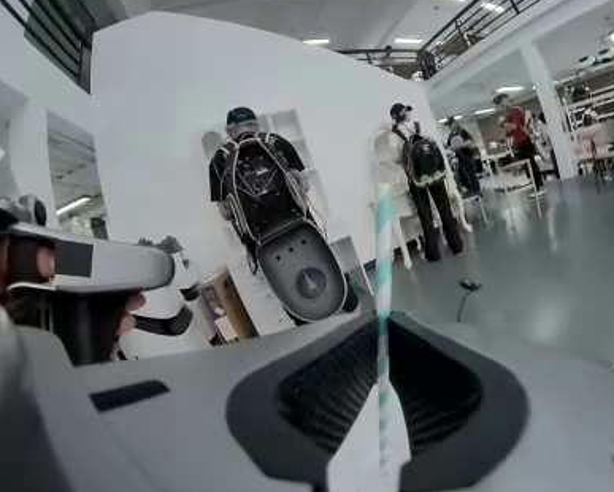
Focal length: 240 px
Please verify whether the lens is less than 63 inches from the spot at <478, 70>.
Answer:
No
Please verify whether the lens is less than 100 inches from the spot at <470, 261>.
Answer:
Yes
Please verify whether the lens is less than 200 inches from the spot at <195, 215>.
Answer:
Yes
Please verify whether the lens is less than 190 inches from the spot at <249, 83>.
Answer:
Yes
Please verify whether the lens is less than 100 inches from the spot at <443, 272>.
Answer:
Yes
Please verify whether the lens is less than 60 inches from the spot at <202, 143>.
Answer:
No
